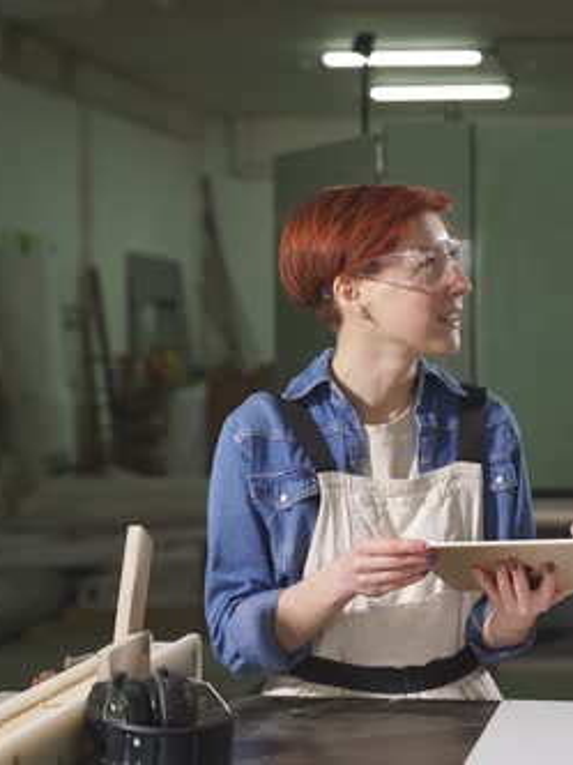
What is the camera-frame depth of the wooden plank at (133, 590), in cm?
162.6
